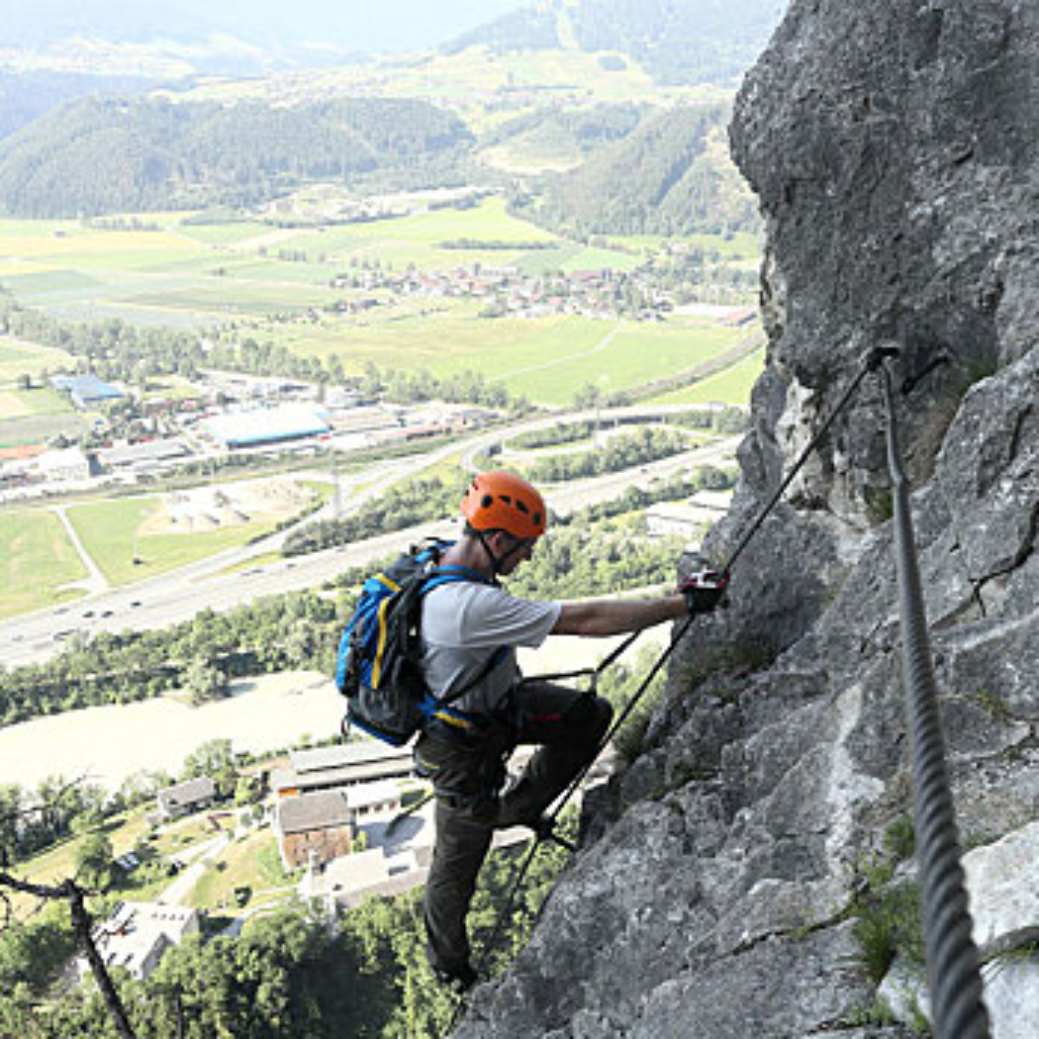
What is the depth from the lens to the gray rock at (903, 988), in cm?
375.7
